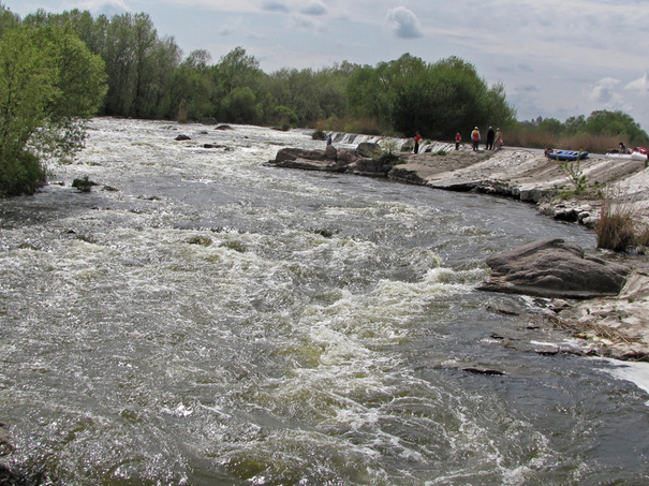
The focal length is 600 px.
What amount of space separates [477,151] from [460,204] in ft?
52.1

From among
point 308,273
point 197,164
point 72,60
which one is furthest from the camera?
point 197,164

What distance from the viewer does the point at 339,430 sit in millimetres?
7410

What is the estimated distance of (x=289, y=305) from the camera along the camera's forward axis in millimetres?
12151

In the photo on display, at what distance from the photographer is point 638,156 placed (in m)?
34.1

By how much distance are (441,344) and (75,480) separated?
6.33m

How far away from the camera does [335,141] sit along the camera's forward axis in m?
60.2

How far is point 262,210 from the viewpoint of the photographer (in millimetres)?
22455

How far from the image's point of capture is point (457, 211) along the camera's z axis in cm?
2556

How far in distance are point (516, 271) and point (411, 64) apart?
60.6 metres

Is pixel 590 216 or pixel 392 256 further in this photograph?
pixel 590 216

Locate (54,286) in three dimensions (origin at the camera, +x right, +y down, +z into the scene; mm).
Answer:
(-5482, 890, 12188)

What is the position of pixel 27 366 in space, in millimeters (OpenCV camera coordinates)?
(-4244, 1761, 8589)

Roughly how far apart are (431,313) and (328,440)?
5.57 meters

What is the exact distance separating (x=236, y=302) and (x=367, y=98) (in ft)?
211

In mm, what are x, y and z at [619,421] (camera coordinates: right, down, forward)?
(3939, 2376, 8111)

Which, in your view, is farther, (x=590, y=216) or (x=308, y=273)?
(x=590, y=216)

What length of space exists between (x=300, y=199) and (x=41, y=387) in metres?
18.8

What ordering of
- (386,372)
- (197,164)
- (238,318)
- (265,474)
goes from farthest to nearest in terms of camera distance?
(197,164) > (238,318) > (386,372) > (265,474)

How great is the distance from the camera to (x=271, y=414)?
25.2ft

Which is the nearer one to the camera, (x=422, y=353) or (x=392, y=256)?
(x=422, y=353)

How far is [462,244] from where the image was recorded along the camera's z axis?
18621 mm

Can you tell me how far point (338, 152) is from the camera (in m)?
40.7
